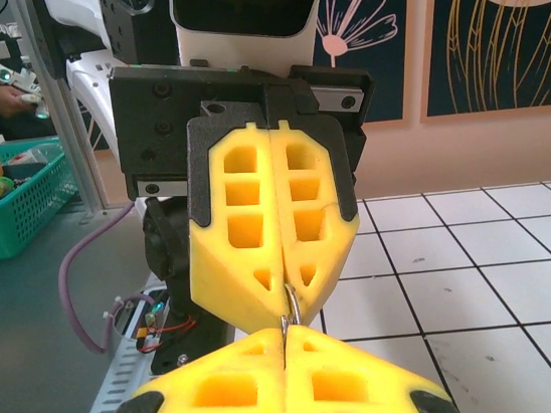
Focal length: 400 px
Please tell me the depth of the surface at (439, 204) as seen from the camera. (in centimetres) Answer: Approximately 63.7 centimetres.
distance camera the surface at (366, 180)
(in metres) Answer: Approximately 0.738 metres.
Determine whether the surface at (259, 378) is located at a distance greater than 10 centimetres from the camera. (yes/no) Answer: No.
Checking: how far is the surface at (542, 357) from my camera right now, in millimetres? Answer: Approximately 369 millimetres.
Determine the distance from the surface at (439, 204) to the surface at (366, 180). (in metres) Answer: Approximately 0.146 metres.
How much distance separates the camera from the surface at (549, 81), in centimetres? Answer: Approximately 66.6 centimetres.
